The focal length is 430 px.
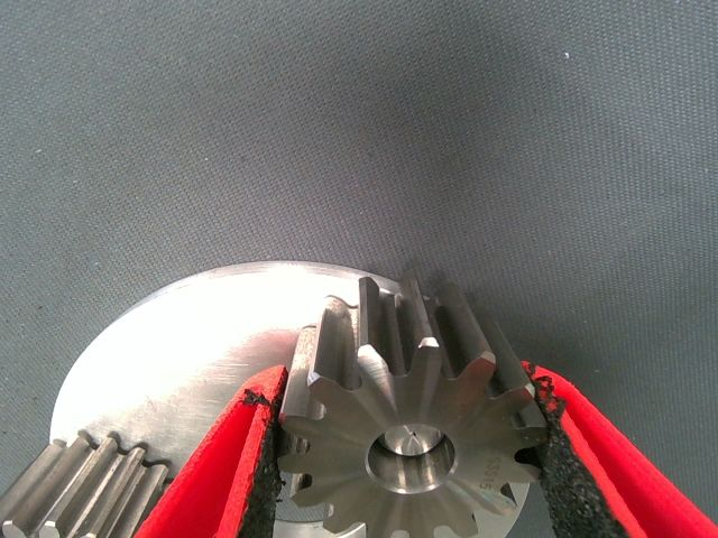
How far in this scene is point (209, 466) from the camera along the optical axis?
6.5 centimetres

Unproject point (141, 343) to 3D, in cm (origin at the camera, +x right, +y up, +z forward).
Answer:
(-5.5, -2.0, 10.5)

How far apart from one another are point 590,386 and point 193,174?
119 mm

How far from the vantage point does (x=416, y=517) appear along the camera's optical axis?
0.083m

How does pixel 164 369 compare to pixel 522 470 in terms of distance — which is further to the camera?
pixel 164 369

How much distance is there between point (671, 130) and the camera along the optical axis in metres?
0.096

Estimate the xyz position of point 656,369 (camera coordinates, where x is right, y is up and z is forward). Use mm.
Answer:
(83, -30, 121)

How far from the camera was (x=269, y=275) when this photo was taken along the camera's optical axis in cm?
10.0

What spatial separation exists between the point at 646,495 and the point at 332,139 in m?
0.083

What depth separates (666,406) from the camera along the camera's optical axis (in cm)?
12.7

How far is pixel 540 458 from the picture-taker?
0.264 ft

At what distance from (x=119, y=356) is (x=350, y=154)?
0.076 m

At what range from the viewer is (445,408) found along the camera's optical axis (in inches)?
2.92

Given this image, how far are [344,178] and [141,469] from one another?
94mm

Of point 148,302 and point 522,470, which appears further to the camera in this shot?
point 148,302

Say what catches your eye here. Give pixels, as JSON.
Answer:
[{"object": "gear", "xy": [410, 432]}]

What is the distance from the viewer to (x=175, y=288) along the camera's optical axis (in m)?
0.101
